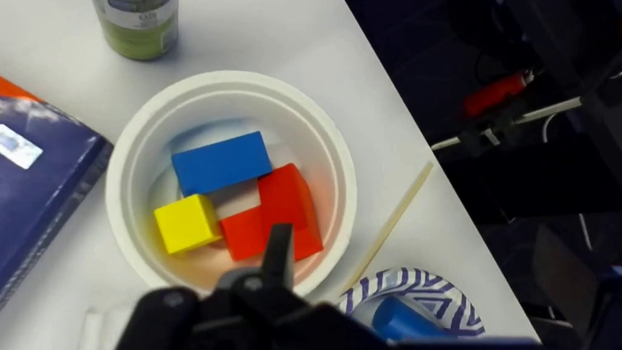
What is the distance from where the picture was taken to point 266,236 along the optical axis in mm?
297

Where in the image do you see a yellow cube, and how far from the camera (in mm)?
(182,223), 285 mm

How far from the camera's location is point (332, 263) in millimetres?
296

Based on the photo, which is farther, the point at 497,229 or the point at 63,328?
the point at 497,229

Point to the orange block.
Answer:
(242, 233)

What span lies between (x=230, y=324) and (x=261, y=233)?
19.1 centimetres

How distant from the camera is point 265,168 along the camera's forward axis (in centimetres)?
31.0

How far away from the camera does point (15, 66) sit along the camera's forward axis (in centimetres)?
31.0

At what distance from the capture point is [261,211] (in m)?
0.305

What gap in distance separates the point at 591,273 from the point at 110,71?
31.8 cm

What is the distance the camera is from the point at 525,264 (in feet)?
4.234

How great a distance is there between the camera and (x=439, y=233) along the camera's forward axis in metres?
0.387

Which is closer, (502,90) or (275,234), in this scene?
(275,234)

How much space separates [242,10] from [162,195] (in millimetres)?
161

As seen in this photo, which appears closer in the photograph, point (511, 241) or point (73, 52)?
point (73, 52)

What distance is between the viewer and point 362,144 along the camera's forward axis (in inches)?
14.87

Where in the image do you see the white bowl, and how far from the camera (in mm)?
(120, 181), 269 mm

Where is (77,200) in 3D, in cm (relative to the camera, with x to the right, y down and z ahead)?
(-15.0, 1.6, 29.4)

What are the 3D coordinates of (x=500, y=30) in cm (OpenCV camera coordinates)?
(19.9, -15.1, 46.9)

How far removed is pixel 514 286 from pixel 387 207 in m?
1.082
